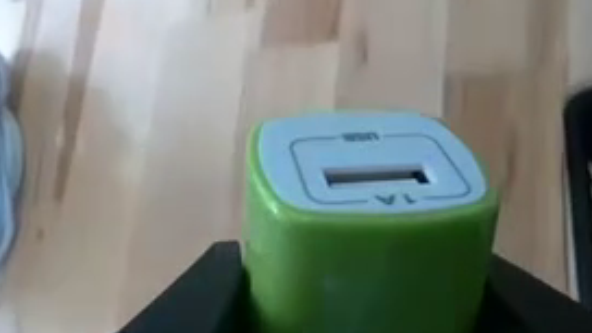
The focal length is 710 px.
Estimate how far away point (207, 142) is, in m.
0.312
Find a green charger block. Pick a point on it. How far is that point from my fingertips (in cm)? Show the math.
Where the fingertips would meet: pixel (350, 290), depth ≈ 11.0 cm
Green charger block: pixel (371, 260), depth ≈ 8.2 cm
Ahead = object depth - fingertip depth = 8.2 - 11.0 = -2.8 cm
Right of the fingertips ≈ 0.0 cm
Down from the fingertips ≈ -0.8 cm
Straight-line distance = √(ahead² + right² + down²) = √((-2.8)² + 0.0² + (-0.8)²) = 2.9 cm
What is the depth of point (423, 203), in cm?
8.3
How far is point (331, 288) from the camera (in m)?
0.084
